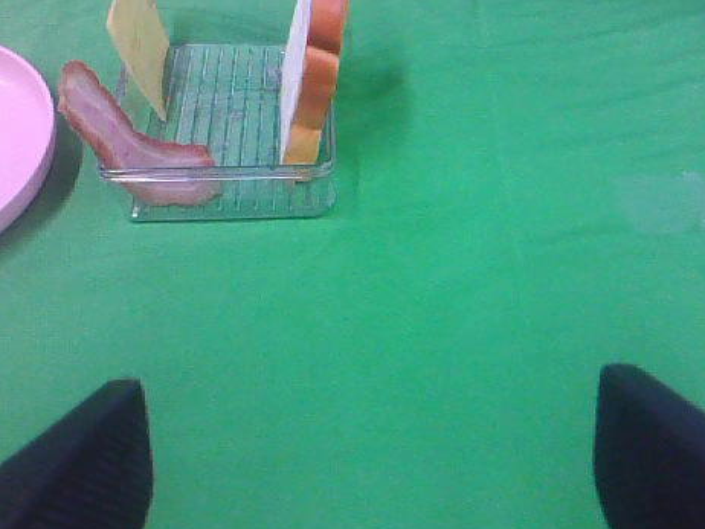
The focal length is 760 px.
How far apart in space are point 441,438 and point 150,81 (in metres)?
0.303

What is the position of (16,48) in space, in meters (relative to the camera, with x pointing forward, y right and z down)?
(0.561, -0.246, -0.159)

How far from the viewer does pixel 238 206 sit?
1.529 ft

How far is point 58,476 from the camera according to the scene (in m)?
0.089

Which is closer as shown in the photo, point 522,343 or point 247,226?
point 522,343

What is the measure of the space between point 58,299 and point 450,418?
0.224 m

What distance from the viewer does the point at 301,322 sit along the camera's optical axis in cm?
42.0

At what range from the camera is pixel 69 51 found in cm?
55.9

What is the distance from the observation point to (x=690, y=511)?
0.092 meters

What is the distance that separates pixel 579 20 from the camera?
58.7cm

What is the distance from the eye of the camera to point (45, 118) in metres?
0.485

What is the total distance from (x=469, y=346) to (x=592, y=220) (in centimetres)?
12.3

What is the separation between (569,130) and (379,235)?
0.527 ft

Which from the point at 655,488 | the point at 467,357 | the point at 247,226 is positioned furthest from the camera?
the point at 247,226

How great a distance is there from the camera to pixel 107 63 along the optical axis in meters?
0.551

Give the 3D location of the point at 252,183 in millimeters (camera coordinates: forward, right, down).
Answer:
(463, -61, -49)

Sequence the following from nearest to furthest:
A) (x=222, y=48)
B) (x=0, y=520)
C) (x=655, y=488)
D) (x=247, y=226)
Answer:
(x=0, y=520), (x=655, y=488), (x=247, y=226), (x=222, y=48)

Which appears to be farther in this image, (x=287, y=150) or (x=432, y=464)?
(x=287, y=150)

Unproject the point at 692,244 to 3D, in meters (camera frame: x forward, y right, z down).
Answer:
(0.454, 0.202, -0.012)

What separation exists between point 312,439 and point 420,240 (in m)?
0.139

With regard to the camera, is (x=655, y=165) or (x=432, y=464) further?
(x=655, y=165)

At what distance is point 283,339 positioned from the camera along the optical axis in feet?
1.356

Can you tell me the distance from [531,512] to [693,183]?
248 mm
